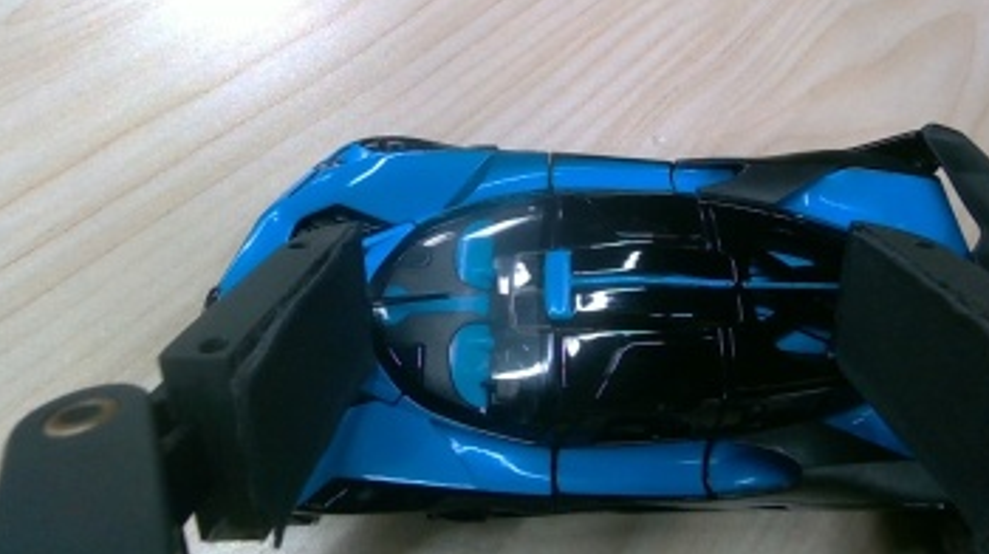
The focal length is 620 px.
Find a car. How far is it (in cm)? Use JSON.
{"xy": [603, 298], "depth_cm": 9.6}
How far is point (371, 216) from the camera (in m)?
0.114
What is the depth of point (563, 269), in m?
0.098
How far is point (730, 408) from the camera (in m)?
0.095
